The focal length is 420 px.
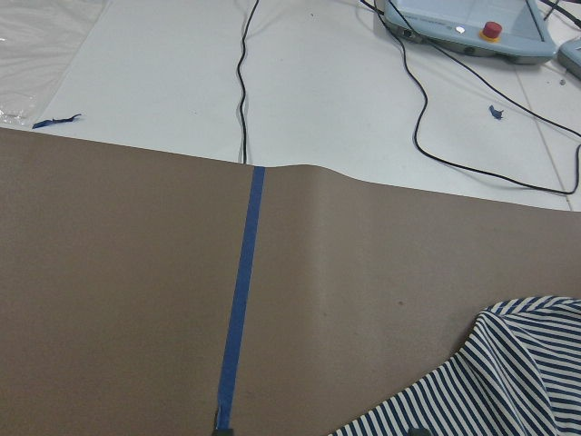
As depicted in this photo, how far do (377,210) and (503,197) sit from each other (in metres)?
0.27

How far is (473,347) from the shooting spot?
0.972 ft

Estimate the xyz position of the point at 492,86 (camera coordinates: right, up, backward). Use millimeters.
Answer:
(330, 219, -691)

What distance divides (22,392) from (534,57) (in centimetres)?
83.7

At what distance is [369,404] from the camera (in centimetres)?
27.8

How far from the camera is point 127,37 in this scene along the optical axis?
0.63m

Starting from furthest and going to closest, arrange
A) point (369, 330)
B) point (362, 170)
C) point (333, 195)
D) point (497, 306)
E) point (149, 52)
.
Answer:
point (149, 52) → point (362, 170) → point (333, 195) → point (497, 306) → point (369, 330)

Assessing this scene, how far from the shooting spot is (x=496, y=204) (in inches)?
15.56

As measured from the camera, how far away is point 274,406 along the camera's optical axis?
0.27 meters

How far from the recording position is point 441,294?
33.3 centimetres

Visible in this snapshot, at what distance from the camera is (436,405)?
0.924 feet

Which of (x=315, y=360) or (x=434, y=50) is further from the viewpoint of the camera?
(x=434, y=50)

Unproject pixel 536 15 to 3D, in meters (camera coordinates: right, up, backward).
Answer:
(0.457, 0.380, -0.779)

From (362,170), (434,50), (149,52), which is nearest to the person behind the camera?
(362,170)

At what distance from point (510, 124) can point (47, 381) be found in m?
0.66

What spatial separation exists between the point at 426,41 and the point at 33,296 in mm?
706

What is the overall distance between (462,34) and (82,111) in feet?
1.97

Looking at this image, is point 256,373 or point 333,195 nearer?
point 256,373

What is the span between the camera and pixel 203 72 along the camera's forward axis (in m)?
0.61

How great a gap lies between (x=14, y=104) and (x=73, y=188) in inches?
10.77

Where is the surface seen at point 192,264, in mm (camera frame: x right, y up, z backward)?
(-74, -33, -317)

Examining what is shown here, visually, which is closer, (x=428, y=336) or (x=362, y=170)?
(x=428, y=336)

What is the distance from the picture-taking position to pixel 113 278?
0.995ft
